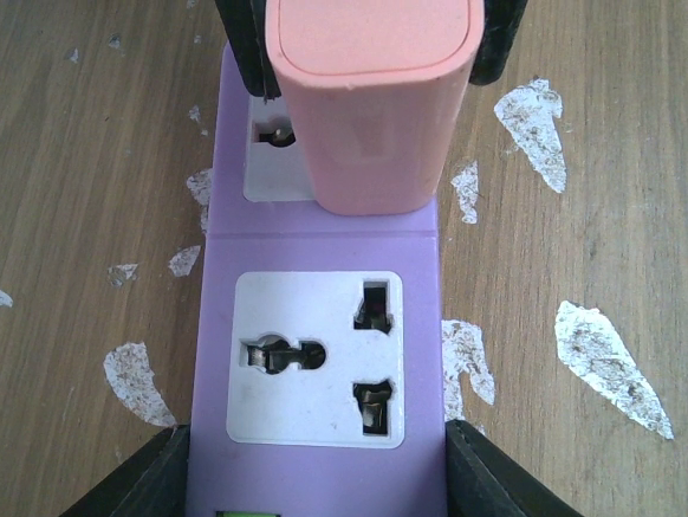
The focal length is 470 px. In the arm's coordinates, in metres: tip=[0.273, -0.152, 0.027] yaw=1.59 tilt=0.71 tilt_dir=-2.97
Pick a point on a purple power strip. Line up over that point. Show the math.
Purple power strip: pixel (357, 508)
Going straight down, the gripper lands at: (316, 455)
Error right in the image ~ 0.009 m
Error up in the image ~ -0.008 m
Image right, in the arm's axes = (cos(yaw), sin(yaw)) = (cos(1.59), sin(1.59)) = (-0.019, 1.000)
Image up, in the arm's axes = (-sin(yaw), cos(yaw)) = (-1.000, -0.019)
Move = error right * image right + error up * image up = 0.009 * (-0.019, 1.000) + (-0.008) * (-1.000, -0.019) = (0.008, 0.009) m
Goal = tip + move = (0.273, -0.152) + (0.008, 0.009) = (0.281, -0.143) m
Distance to move = sqrt(0.008**2 + 0.009**2) = 0.012 m
Already lined up (within 0.02 m)? 0.012 < 0.02, so yes
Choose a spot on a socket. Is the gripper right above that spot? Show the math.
Socket: pixel (316, 375)
Going straight down, the gripper lands at: (316, 455)
Error right in the image ~ 0.001 m
Error up in the image ~ 0.016 m
Image right, in the arm's axes = (cos(yaw), sin(yaw)) = (cos(1.59), sin(1.59)) = (-0.019, 1.000)
Image up, in the arm's axes = (-sin(yaw), cos(yaw)) = (-1.000, -0.019)
Move = error right * image right + error up * image up = 0.001 * (-0.019, 1.000) + 0.016 * (-1.000, -0.019) = (-0.016, 0.001) m
Goal = tip + move = (0.273, -0.152) + (-0.016, 0.001) = (0.257, -0.151) m
Distance to move = sqrt((-0.016)**2 + 0.001**2) = 0.016 m
Lined up (within 0.02 m)? 0.016 < 0.02, so yes
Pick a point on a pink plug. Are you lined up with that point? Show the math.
Pink plug: pixel (374, 71)
Going straight down, the gripper lands at: (316, 455)
Error right in the image ~ 0.014 m
Error up in the image ~ 0.050 m
Image right, in the arm's axes = (cos(yaw), sin(yaw)) = (cos(1.59), sin(1.59)) = (-0.019, 1.000)
Image up, in the arm's axes = (-sin(yaw), cos(yaw)) = (-1.000, -0.019)
Move = error right * image right + error up * image up = 0.014 * (-0.019, 1.000) + 0.050 * (-1.000, -0.019) = (-0.050, 0.013) m
Goal = tip + move = (0.273, -0.152) + (-0.050, 0.013) = (0.223, -0.139) m
Distance to move = sqrt((-0.050)**2 + 0.013**2) = 0.052 m
Lined up (within 0.02 m)? 0.052 >= 0.02, so no
